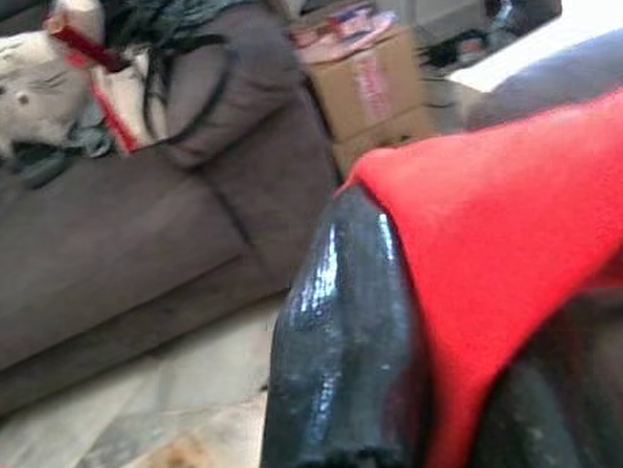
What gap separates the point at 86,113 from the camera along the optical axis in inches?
43.77

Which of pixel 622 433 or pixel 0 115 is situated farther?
pixel 0 115

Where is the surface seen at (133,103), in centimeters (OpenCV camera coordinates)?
(-31.5, -23.2, 97.7)

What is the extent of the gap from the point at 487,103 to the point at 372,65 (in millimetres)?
607

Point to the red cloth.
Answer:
[565, 182]

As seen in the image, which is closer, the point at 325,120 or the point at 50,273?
the point at 50,273

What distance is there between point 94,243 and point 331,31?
0.647 meters

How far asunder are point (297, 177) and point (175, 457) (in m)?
0.564

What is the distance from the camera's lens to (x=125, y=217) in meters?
0.960

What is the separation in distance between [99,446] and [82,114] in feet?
2.180

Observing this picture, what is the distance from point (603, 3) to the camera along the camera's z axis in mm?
1071

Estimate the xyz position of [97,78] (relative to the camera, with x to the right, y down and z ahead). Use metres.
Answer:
(-0.377, -0.276, 0.969)

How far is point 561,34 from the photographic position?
1018mm

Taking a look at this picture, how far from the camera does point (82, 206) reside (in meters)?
0.985

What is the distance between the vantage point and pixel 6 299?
37.81 inches

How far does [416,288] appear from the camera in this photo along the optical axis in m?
0.060

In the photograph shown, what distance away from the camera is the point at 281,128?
3.114 feet

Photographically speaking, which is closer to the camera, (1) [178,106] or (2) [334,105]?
(1) [178,106]
